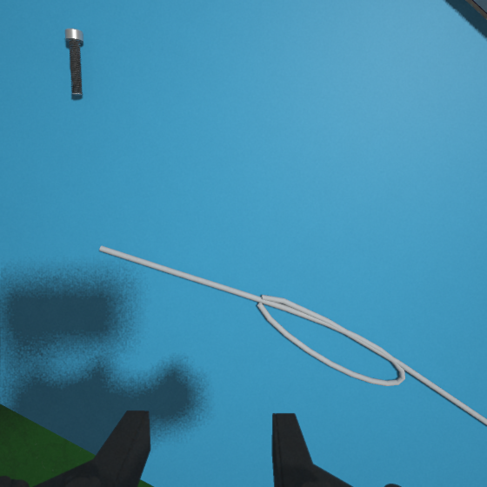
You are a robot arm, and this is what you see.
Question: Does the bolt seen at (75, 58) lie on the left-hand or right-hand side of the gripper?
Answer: Left

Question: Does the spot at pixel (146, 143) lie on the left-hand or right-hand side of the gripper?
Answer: Left

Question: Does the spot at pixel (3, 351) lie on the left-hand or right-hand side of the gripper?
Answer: Left

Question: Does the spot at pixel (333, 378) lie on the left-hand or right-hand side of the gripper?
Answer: Right

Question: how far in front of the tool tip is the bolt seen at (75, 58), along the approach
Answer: 10.2 cm

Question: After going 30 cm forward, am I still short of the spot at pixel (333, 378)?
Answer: No

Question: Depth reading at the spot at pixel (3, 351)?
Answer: 21.7 cm

